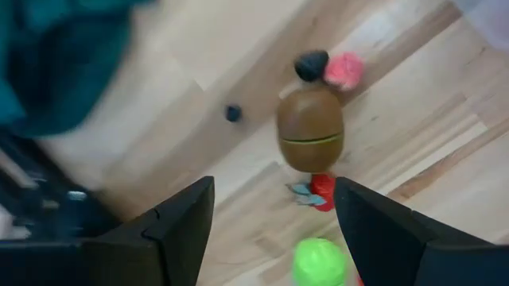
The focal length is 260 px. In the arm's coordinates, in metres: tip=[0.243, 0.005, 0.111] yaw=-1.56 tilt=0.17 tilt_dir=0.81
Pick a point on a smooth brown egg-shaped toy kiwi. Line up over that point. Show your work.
Smooth brown egg-shaped toy kiwi: pixel (310, 116)
Spot straight below the gripper: (284, 143)
Error right in the image: about 0.017 m
Error up in the image: about 0.022 m
Image right, in the arm's axes = (cos(yaw), sin(yaw)) = (cos(-1.56), sin(-1.56)) = (0.011, -1.000)
Image up, in the arm's axes = (-sin(yaw), cos(yaw)) = (1.000, 0.011)
Move = error right * image right + error up * image up = 0.017 * (0.011, -1.000) + 0.022 * (1.000, 0.011) = (0.022, -0.017) m
Goal = tip + move = (0.243, 0.005) + (0.022, -0.017) = (0.265, -0.012) m
Distance to move = sqrt(0.022^2 + (-0.017)^2) = 0.028 m
Already lined up (within 0.02 m)? 0.028 >= 0.02, so no
